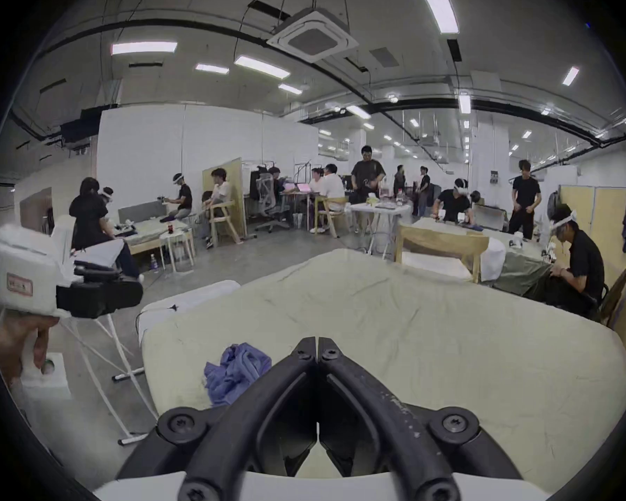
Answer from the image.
**Pick the nearer of the spot at x=392, y=93 and the spot at x=451, y=273. Answer in a sentence.**
Looking at the spot at x=392, y=93 and the spot at x=451, y=273, what sits nearer the lens is the spot at x=451, y=273.

**Pick the nearer of the spot at x=259, y=210 and the spot at x=219, y=177. Answer in a sentence.**
Looking at the spot at x=259, y=210 and the spot at x=219, y=177, what sits nearer the lens is the spot at x=219, y=177.

**Pick the nearer of the spot at x=200, y=309 and the spot at x=149, y=283. Answer in a sentence.**
Looking at the spot at x=200, y=309 and the spot at x=149, y=283, what sits nearer the lens is the spot at x=200, y=309.

**Work out how far the spot at x=454, y=130 is from the camera's viewpoint. Give it in centimetres. Answer in a sentence.**
The picture puts the spot at x=454, y=130 at a depth of 520 cm.

